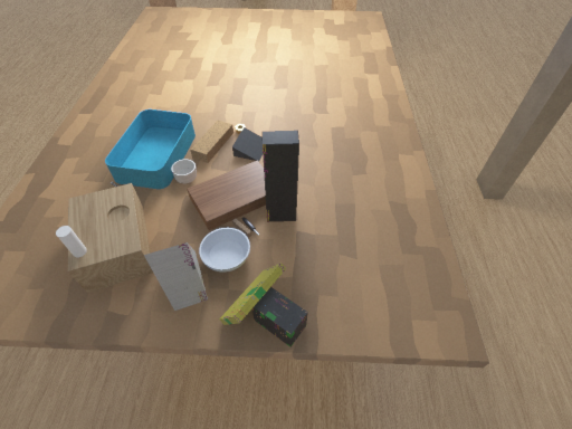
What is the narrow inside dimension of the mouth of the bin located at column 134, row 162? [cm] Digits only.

13.8

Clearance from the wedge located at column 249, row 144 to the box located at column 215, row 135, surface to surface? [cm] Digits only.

3.4

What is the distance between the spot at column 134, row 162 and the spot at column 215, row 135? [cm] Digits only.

21.2

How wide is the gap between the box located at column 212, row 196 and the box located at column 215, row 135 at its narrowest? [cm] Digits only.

8.5

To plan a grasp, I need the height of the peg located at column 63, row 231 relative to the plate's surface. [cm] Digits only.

6.1

